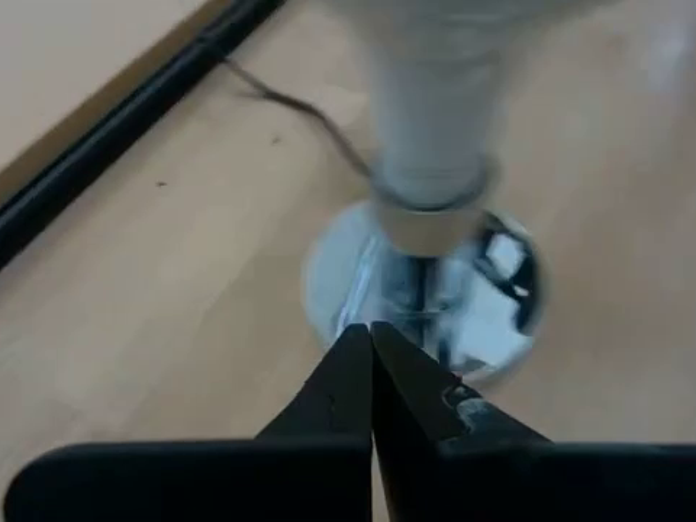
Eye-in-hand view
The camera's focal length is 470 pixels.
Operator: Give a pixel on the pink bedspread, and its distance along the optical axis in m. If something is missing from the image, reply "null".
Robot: null
Operator: Is there a black frame rail in view?
Robot: yes
